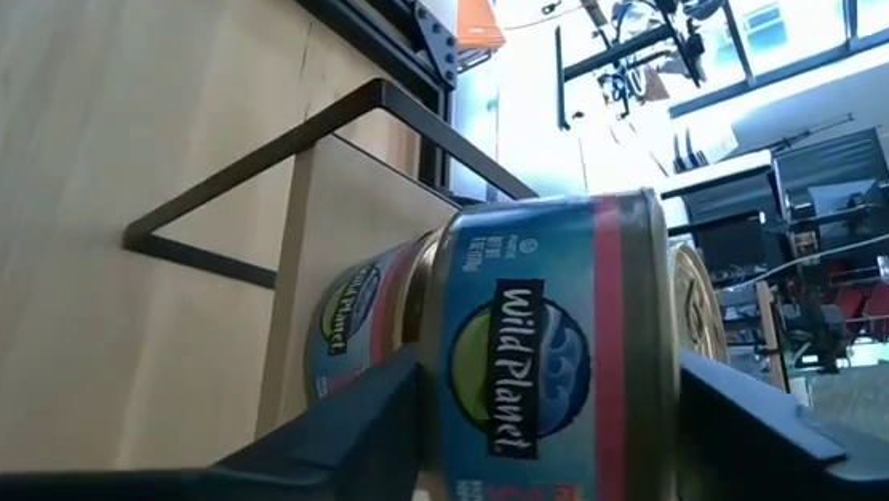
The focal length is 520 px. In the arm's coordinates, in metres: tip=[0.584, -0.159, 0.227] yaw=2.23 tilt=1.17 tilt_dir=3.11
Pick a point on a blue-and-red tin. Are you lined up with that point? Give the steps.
Blue-and-red tin: at (560, 368)
Going straight down, the gripper lands at: (90, 432)
Offset right in the picture: about -0.020 m (as if seen from straight overhead; perspective puts the point's pixel right of the landing spot)
Offset up in the picture: about -0.007 m (as if seen from straight overhead; perspective puts the point's pixel above the landing spot)
Picture right, in the arm's axes = (cos(yaw), sin(yaw)) = (cos(2.23), sin(2.23)) = (-0.612, 0.790)
Picture up, in the arm's axes = (-sin(yaw), cos(yaw)) = (-0.790, -0.612)
Move = offset right * picture right + offset up * picture up = -0.020 * (-0.612, 0.790) + (-0.007) * (-0.790, -0.612) = (0.018, -0.012) m
Goal = tip + move = (0.584, -0.159) + (0.018, -0.012) = (0.602, -0.171) m
Length of the move = sqrt(0.018^2 + (-0.012)^2) = 0.022 m
Lined up (within 0.02 m)? 0.022 >= 0.02, so no
